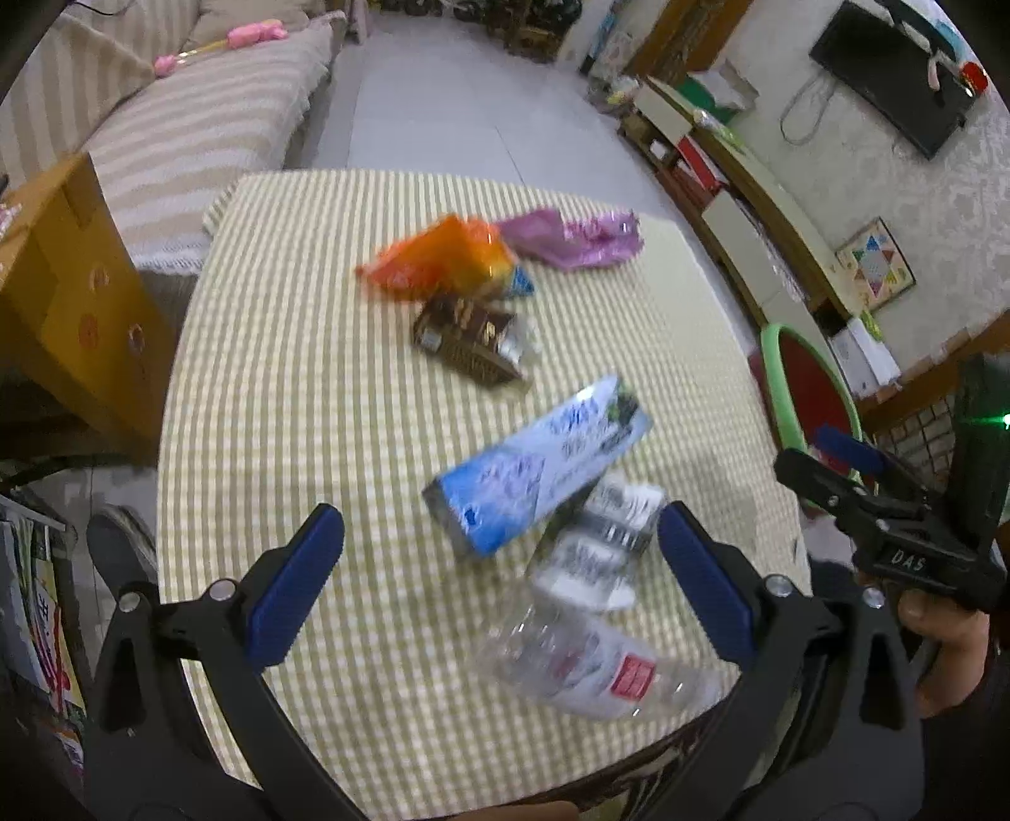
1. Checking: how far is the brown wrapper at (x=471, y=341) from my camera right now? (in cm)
24.7cm or so.
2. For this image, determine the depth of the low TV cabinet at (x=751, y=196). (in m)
Its depth is about 1.092m.
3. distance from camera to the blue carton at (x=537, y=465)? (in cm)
It's about 20.9cm away.
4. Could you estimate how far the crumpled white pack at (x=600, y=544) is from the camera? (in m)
The depth is 0.196m.
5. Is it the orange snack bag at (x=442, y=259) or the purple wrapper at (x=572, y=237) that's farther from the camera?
My answer is the purple wrapper.
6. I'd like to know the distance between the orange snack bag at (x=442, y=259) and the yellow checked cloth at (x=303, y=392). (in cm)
The distance is about 11.9cm.
